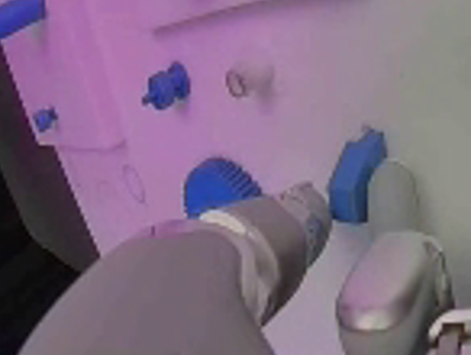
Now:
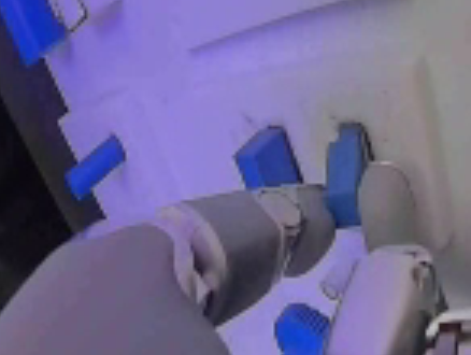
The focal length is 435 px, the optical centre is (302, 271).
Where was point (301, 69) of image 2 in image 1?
out of view
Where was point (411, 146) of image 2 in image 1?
out of view
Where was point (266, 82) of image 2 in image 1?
out of view
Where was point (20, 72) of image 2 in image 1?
out of view
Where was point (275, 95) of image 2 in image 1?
out of view
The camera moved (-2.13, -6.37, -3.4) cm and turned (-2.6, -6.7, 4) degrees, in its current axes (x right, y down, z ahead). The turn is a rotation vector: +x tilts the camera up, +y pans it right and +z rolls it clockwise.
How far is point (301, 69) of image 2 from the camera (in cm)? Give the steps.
In image 1: out of view, so can't triangulate
Depth by eye ≈ 13.5 cm
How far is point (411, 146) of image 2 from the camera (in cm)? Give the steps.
In image 1: out of view, so can't triangulate
Depth by eye ≈ 12.3 cm
